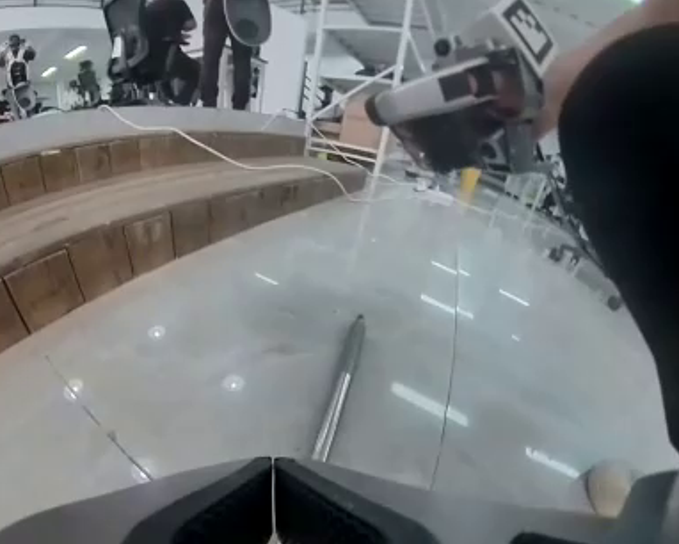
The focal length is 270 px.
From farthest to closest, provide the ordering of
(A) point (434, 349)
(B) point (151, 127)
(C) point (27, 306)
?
1. (B) point (151, 127)
2. (A) point (434, 349)
3. (C) point (27, 306)

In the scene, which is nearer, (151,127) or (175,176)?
(175,176)

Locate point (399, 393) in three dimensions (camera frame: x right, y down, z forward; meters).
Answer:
(0.071, 0.132, 0.285)

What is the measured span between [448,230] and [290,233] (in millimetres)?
688

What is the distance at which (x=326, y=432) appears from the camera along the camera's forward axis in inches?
8.44

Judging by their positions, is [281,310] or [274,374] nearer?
[274,374]

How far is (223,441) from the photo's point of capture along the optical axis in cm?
17.4

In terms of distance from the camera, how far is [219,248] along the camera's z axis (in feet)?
1.553

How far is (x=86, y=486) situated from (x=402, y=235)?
84.9cm

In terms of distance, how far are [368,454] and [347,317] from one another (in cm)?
20.2

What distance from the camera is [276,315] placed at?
1.127 feet

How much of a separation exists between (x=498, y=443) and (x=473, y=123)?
31.9 cm

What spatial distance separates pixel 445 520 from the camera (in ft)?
0.183

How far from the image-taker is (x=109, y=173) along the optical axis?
49.3 centimetres

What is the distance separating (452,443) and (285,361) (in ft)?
0.654

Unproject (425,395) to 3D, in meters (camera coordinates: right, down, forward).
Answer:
(0.105, 0.137, 0.294)

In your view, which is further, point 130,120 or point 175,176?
point 130,120

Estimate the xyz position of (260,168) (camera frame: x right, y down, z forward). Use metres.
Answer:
(-0.217, -0.313, 0.769)

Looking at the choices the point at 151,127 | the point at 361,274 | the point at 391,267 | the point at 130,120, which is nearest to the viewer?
the point at 361,274

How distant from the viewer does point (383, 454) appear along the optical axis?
0.696 ft

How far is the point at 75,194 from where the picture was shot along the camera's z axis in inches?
13.77

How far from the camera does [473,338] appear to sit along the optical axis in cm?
43.6

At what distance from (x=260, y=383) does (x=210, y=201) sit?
1.123 feet
